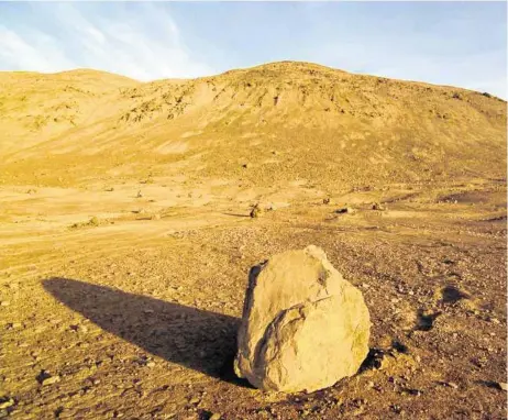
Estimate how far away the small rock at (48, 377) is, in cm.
527.3
